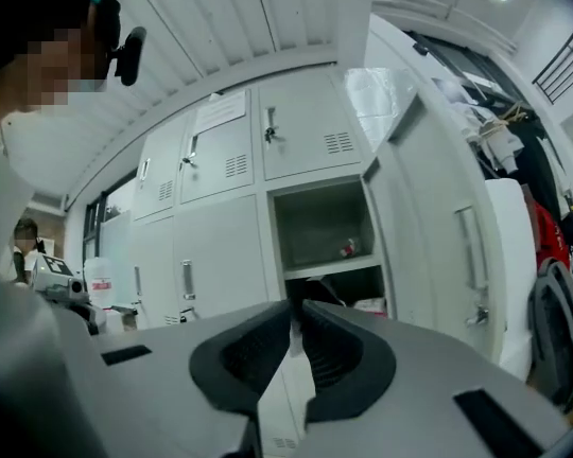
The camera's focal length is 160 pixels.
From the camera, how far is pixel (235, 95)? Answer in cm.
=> 50.2 centimetres
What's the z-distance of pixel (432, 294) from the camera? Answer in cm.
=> 18.1 centimetres
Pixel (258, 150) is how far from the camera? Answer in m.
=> 0.433 metres
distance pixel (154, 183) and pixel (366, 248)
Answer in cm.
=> 86.3 centimetres
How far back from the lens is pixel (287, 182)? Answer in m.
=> 0.397 metres
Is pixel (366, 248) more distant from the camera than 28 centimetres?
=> Yes
